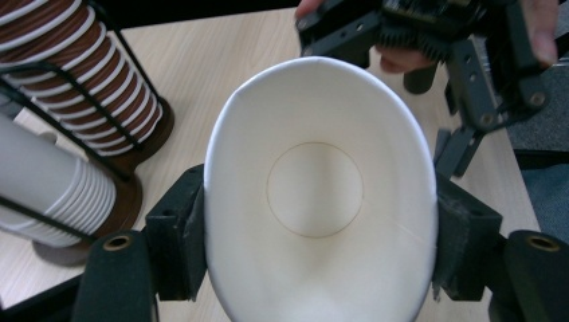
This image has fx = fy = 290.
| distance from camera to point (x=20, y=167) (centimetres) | 20.1 |
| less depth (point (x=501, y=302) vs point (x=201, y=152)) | point (x=501, y=302) |
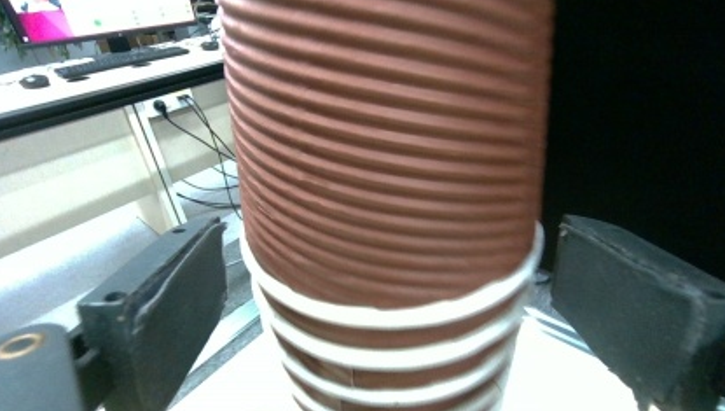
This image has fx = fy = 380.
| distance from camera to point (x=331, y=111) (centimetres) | 6.7 |
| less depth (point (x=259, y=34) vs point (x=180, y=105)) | point (x=259, y=34) |
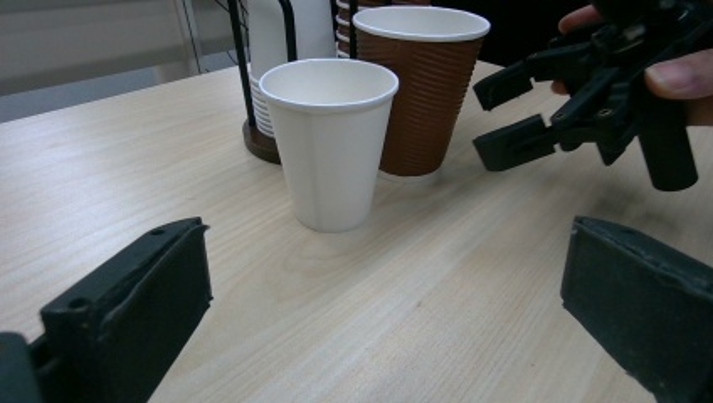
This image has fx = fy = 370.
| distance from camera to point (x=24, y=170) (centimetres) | 28.1 |
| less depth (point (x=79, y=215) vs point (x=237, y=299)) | point (x=237, y=299) |
